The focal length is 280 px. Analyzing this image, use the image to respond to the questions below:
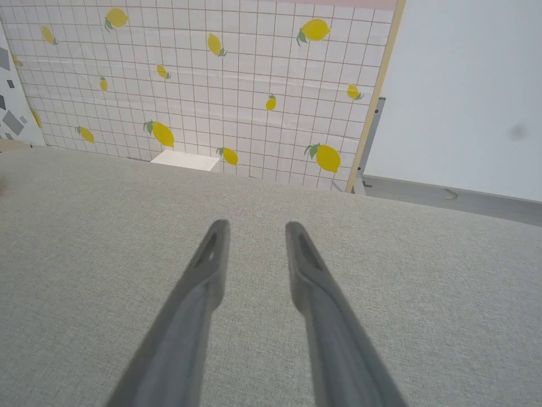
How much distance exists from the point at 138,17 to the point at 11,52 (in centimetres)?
55.7

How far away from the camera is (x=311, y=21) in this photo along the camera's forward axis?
736 mm

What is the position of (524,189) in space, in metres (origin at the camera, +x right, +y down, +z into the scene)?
(0.941, -0.052, 1.081)

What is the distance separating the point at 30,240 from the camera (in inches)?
11.25

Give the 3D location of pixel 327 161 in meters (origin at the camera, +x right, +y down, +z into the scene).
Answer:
(0.187, -0.138, 0.945)

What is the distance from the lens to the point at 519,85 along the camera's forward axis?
90.0 cm

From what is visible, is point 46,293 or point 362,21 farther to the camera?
point 362,21

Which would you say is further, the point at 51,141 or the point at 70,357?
the point at 51,141

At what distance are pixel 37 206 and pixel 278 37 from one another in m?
0.71

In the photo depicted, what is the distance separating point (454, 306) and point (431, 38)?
0.90 m

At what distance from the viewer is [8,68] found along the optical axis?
3.037ft

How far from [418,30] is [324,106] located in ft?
1.22

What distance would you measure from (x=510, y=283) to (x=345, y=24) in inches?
27.24

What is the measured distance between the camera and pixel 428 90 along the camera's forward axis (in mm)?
951

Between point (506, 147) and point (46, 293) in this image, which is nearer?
point (46, 293)

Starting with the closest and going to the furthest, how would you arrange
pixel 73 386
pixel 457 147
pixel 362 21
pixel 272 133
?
pixel 73 386 → pixel 362 21 → pixel 272 133 → pixel 457 147

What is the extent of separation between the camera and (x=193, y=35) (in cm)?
79.4

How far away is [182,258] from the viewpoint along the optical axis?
0.944 ft

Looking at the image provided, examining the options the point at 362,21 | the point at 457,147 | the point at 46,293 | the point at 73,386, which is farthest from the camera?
the point at 457,147

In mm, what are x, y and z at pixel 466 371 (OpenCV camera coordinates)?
(154, 133, 228)

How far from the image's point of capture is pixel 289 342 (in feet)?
0.74

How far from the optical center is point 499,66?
0.88 meters

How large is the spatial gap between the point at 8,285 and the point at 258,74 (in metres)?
0.78
